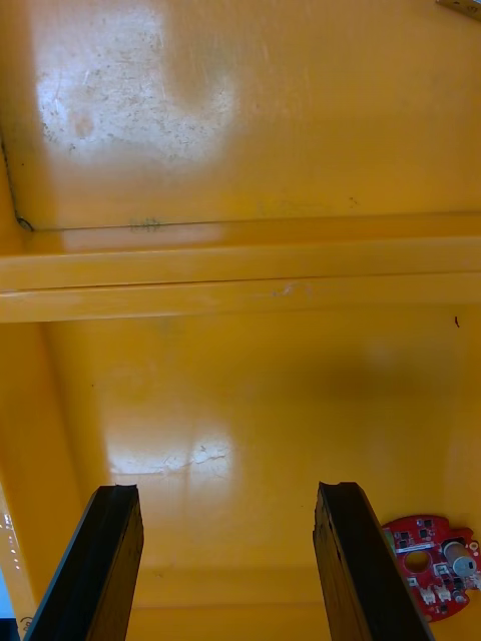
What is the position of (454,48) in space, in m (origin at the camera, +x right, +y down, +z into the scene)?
(0.115, -0.135, 0.200)

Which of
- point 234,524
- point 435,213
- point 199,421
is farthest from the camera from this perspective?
point 234,524

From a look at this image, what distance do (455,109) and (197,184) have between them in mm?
144

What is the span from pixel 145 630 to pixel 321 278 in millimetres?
335

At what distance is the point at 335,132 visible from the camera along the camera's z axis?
0.213 metres

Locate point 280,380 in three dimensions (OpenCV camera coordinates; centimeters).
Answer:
(3.2, 4.6, 26.0)

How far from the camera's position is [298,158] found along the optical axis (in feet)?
0.713

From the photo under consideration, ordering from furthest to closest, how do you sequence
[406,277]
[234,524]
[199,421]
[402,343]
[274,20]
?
1. [234,524]
2. [199,421]
3. [402,343]
4. [274,20]
5. [406,277]

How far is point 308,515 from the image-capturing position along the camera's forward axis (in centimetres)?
29.5

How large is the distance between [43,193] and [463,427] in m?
0.309

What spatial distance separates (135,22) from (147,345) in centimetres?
17.8

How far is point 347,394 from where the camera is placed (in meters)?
0.262

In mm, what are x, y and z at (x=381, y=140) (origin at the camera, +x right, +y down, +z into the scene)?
(82, -93, 214)

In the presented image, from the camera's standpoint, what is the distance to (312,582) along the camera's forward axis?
316 mm

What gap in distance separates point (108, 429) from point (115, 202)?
0.155 metres

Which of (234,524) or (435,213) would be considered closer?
(435,213)

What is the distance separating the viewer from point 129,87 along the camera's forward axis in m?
0.208

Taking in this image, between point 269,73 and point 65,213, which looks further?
point 65,213

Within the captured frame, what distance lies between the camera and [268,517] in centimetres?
29.7

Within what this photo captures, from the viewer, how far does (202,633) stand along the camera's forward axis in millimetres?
316

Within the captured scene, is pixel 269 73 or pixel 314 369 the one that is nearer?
pixel 269 73

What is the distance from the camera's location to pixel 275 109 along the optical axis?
210 millimetres

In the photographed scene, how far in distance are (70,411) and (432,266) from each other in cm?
24.0
